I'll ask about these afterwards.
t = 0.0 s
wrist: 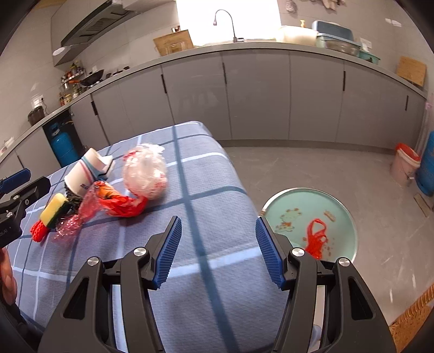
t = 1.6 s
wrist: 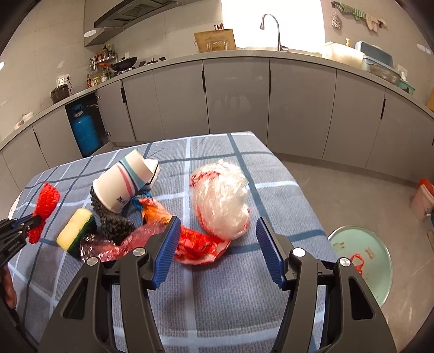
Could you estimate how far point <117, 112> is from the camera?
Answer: Roughly 1.353m.
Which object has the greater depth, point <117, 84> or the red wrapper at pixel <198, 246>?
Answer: Point <117, 84>.
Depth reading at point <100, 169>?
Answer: Roughly 0.348m.
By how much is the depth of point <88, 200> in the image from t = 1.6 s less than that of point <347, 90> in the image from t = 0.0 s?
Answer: 0.515m.
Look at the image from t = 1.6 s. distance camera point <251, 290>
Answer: Roughly 0.141m.
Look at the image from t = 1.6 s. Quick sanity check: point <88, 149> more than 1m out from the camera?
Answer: Yes.
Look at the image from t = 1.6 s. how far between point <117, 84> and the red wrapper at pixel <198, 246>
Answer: Roughly 1.632m.
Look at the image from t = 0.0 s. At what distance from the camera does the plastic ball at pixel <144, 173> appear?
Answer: Roughly 0.213m.
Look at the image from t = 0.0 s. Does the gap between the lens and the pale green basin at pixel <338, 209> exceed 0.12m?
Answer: Yes.
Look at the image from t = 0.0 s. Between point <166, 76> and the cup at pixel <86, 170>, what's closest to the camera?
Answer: The cup at pixel <86, 170>.
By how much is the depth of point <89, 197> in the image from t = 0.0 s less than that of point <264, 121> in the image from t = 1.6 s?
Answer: 0.836m.
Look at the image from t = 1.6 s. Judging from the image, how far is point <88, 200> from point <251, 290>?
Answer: Roughly 0.320m.
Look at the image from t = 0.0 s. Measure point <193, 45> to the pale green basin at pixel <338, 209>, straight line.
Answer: Roughly 1.589m.
